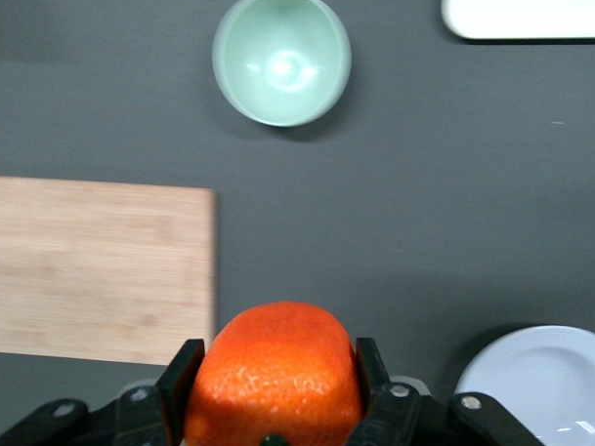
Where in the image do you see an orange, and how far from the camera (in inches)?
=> column 274, row 380, 5 inches
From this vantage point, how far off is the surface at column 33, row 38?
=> 18 inches
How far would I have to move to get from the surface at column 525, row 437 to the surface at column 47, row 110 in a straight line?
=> 22 inches
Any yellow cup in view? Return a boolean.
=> false
